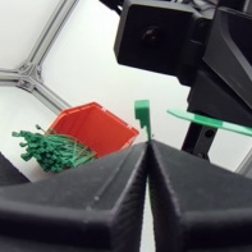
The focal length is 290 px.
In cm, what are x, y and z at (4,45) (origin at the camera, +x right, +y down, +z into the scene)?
(-35.5, -21.8, 76.3)

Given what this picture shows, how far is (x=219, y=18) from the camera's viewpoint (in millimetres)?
141

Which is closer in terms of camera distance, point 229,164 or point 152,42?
point 152,42

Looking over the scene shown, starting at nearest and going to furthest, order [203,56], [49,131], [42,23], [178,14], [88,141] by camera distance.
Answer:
[203,56] < [178,14] < [49,131] < [88,141] < [42,23]

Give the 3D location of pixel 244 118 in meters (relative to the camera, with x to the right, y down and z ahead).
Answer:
(0.053, -0.002, 0.123)

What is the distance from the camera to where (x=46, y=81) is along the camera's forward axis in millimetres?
921

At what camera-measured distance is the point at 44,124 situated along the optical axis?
0.763 meters

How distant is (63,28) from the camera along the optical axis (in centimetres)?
88.0

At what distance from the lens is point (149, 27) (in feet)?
0.585

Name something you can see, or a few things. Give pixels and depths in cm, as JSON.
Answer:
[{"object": "red box", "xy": [99, 123], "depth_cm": 75.2}]

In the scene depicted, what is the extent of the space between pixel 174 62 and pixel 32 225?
0.166 m

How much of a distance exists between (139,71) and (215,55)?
688 millimetres

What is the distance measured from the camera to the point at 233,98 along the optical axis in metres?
0.133

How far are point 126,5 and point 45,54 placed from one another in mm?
789

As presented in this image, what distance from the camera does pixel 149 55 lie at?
0.187 meters

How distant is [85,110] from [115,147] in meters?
0.126

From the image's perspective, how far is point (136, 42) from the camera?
0.183 m

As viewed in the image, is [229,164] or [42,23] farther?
[42,23]
